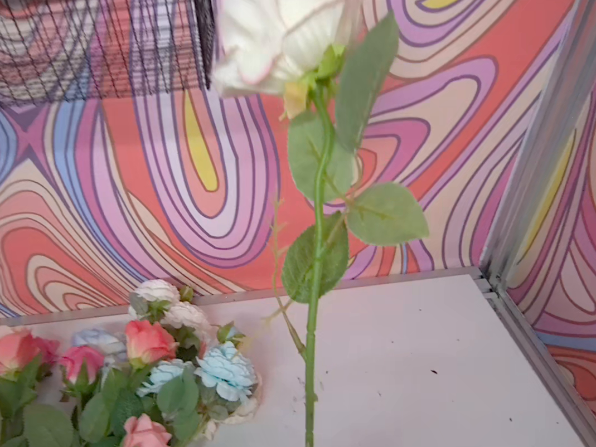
Versus the cream-white bloom located at (x=291, y=11), is the pale blue bloom located at (x=224, y=371) closer or farther in camera depth? Answer: farther
Assess: is the pale blue bloom located at (x=224, y=371) too wide for a finger spread of 2.9 centimeters? Write 1 for yes and 0 for no. Answer: 1
To bring the pale blue bloom located at (x=224, y=371) over to the cream-white bloom located at (x=291, y=11), does the robot need to move it down or up in the image? Answer: up
